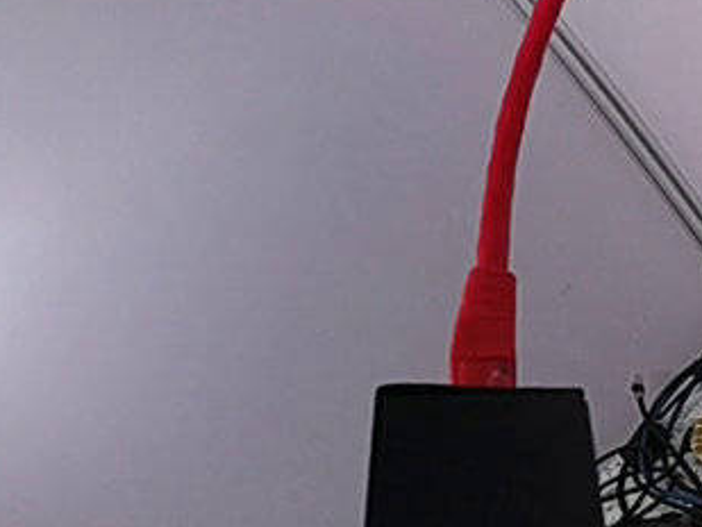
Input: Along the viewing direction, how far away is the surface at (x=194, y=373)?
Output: ~0.851 metres
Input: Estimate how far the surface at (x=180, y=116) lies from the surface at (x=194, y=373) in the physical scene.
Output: ~0.285 metres
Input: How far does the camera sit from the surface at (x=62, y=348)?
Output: ~0.832 metres
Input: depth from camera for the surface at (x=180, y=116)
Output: ~0.856 metres
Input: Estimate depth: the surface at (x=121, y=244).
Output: ~0.844 metres
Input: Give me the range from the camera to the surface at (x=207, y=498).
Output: ~0.848 metres
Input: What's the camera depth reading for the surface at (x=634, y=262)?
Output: ~0.925 metres
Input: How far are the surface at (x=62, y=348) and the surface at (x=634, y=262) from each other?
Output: ~0.694 metres
